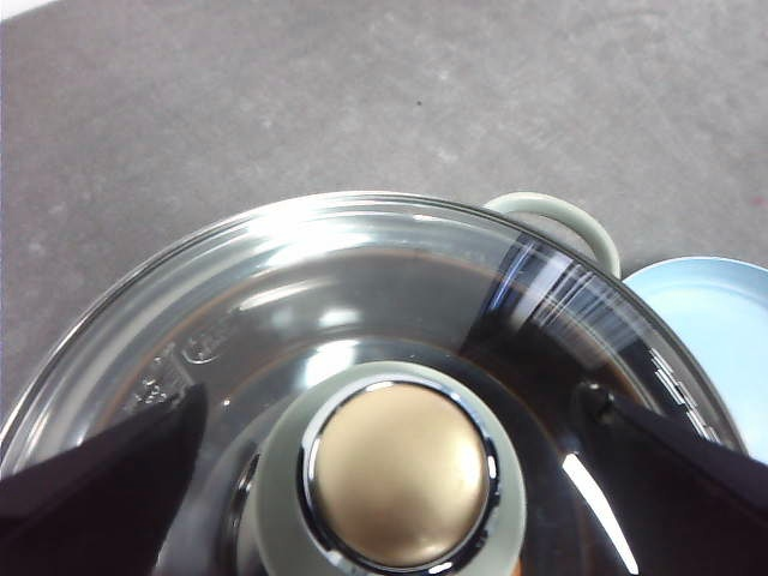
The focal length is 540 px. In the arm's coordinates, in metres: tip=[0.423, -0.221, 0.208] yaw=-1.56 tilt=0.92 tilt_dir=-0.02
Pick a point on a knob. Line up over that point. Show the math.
Knob: at (402, 474)
Spot straight below the gripper: (392, 398)
Error right in the image: about 0.002 m
Error up in the image: about -0.018 m
Image right, in the arm's axes = (cos(yaw), sin(yaw)) = (cos(-1.56), sin(-1.56)) = (0.011, -1.000)
Image up, in the arm's axes = (-sin(yaw), cos(yaw)) = (1.000, 0.011)
Move = error right * image right + error up * image up = 0.002 * (0.011, -1.000) + (-0.018) * (1.000, 0.011) = (-0.018, -0.002) m
New position = tip + move = (0.423, -0.221) + (-0.018, -0.002) = (0.405, -0.223) m
Distance to move = sqrt((-0.018)^2 + (-0.002)^2) = 0.018 m
Already lined up (within 0.02 m)? 0.018 < 0.02, so yes
